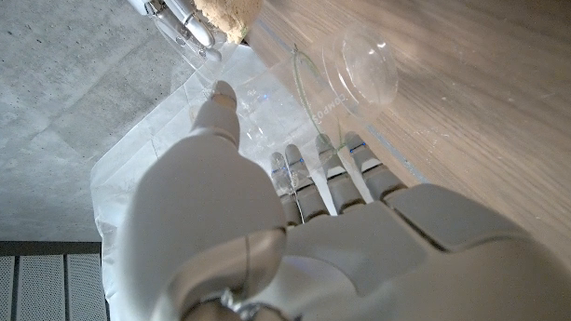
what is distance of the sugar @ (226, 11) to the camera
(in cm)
around 25.7cm
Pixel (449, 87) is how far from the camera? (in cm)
around 15.8cm
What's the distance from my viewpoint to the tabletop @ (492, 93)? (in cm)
around 13.4cm
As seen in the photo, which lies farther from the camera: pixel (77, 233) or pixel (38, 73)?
pixel (77, 233)
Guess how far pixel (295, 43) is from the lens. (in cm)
around 38.6cm
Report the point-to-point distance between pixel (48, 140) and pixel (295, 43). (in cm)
around 112.2cm
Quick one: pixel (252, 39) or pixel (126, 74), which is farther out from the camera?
pixel (126, 74)
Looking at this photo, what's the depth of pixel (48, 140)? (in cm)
around 85.6cm
